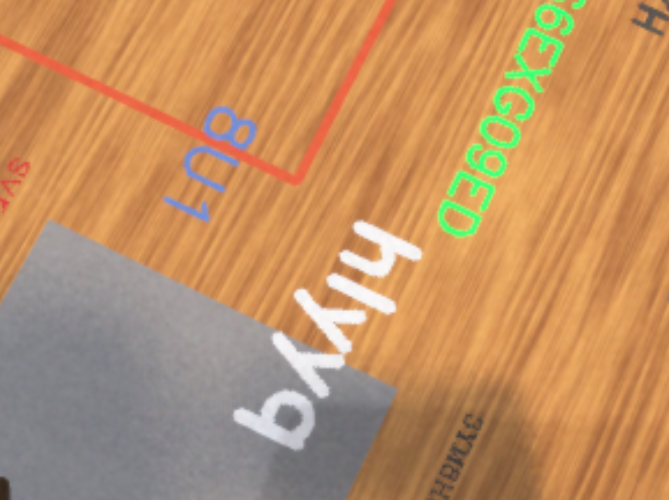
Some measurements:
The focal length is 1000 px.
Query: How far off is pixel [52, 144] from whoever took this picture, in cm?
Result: The camera is 22.5 centimeters from pixel [52, 144].
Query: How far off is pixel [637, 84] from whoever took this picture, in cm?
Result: The camera is 23.0 centimeters from pixel [637, 84].
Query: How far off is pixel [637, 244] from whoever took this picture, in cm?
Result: The camera is 22.2 centimeters from pixel [637, 244].
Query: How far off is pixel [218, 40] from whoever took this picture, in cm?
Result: The camera is 23.1 centimeters from pixel [218, 40].
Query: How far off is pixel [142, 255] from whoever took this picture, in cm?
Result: The camera is 21.9 centimeters from pixel [142, 255].
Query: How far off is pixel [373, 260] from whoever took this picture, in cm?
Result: The camera is 22.0 centimeters from pixel [373, 260].
